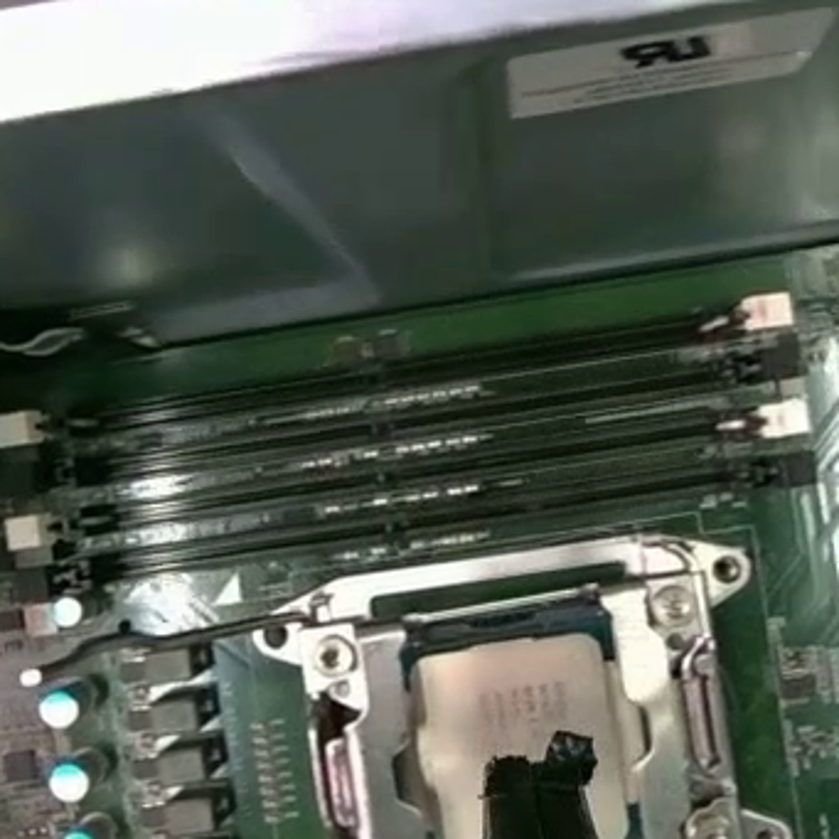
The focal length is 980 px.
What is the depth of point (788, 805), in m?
0.202
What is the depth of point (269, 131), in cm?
10.0
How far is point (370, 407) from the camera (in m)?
0.207
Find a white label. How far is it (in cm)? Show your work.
Position in the image: (768, 47)
Edges: (511, 88), (822, 37)
Span in pixels = √((822 - 511)² + (88 - 37)²) = 315 px
True span ≈ 3.1 cm
Distance from the camera = focal length · true span / span in pixels = 980 · 3.1 / 315 = 9.6 cm
